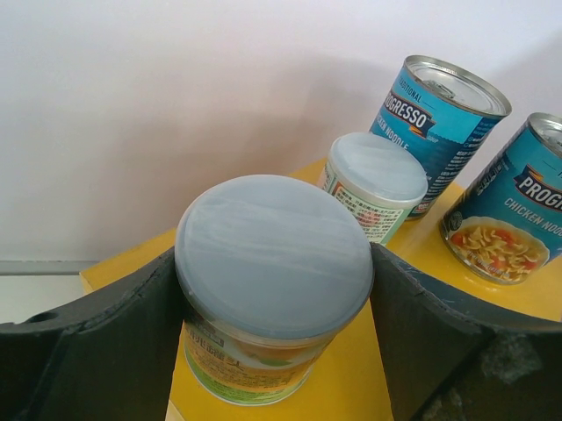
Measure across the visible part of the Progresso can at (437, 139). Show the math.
Physical size ≈ 7.9 cm
Endpoints: (386, 97), (465, 163)
Size in pixels = √((465 - 386)² + (163 - 97)²) = 103 px
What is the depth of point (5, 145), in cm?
39.5
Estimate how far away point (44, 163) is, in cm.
42.1
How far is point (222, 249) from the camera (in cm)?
11.9
